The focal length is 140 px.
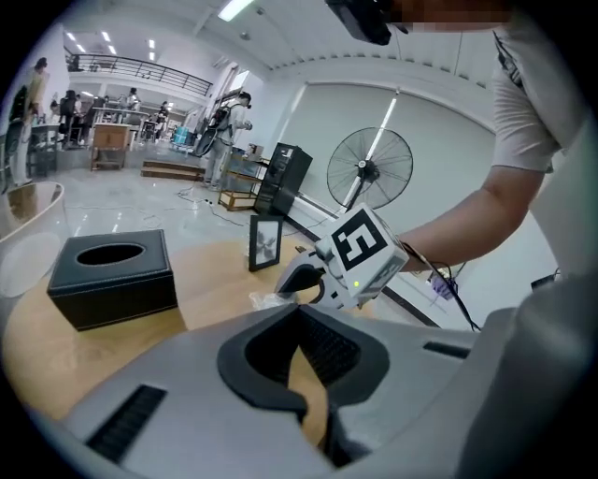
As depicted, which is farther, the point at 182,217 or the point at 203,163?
the point at 203,163

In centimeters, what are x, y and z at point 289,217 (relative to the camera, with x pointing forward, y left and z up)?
(226.1, 12.3, 26.8)

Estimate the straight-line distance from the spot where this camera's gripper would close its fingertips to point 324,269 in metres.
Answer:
0.10

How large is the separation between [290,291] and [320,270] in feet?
0.23

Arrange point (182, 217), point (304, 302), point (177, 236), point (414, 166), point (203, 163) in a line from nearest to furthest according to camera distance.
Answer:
point (304, 302)
point (177, 236)
point (182, 217)
point (414, 166)
point (203, 163)

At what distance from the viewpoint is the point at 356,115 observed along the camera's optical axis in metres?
1.65

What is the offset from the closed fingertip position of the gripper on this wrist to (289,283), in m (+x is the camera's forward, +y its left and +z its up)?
(0.120, 0.021, -0.031)

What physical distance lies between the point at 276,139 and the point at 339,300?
9.993 ft

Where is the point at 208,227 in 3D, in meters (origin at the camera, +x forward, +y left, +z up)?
(1.244, 0.855, 0.061)

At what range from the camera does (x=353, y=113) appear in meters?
1.67

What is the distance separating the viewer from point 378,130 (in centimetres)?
99.8

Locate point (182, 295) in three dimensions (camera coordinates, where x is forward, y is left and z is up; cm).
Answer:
(23.0, 23.4, -12.6)

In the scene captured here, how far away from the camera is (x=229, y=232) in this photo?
4.371 feet

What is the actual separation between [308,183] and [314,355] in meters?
2.35

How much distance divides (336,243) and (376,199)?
4.018 ft

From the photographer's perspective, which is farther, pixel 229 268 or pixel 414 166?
pixel 414 166

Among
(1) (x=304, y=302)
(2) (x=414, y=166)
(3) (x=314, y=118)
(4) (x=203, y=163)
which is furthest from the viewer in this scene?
(4) (x=203, y=163)

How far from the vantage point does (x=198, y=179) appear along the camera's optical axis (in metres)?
2.31

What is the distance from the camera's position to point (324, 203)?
212.0 centimetres

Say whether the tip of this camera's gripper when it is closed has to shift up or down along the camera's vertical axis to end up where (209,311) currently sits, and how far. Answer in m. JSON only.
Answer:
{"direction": "down", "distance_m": 0.100}

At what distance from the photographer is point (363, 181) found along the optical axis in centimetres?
116.8

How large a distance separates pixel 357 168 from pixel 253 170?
187.6 centimetres

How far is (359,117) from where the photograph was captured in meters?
1.63

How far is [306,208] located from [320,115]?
5.425 feet

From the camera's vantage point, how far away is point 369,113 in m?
1.54

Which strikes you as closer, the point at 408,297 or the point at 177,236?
the point at 177,236

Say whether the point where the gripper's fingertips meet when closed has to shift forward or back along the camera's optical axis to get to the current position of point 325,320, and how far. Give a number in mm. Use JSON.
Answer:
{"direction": "back", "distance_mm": 34}
